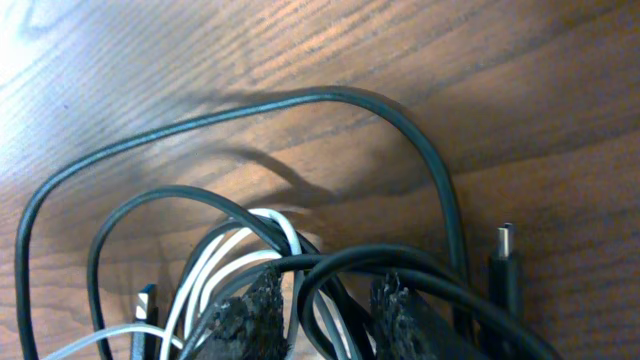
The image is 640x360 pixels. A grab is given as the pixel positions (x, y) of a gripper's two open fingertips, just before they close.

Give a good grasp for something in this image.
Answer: [[204, 220], [209, 171]]

